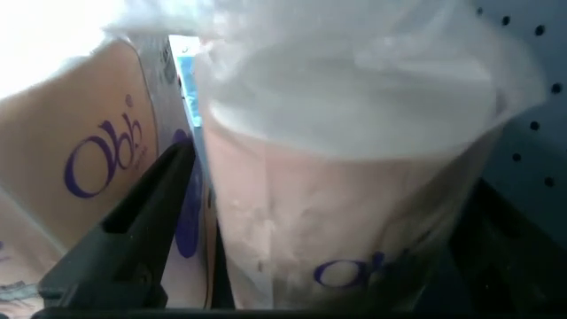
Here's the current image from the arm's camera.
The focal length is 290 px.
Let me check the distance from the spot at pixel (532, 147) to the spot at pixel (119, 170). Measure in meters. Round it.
0.25 m
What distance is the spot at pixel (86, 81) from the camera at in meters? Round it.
0.10 m
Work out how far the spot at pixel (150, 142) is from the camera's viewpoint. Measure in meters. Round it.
0.14 m
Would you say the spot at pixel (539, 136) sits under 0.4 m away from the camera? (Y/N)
Y
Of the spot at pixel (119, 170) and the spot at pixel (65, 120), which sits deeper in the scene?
the spot at pixel (119, 170)
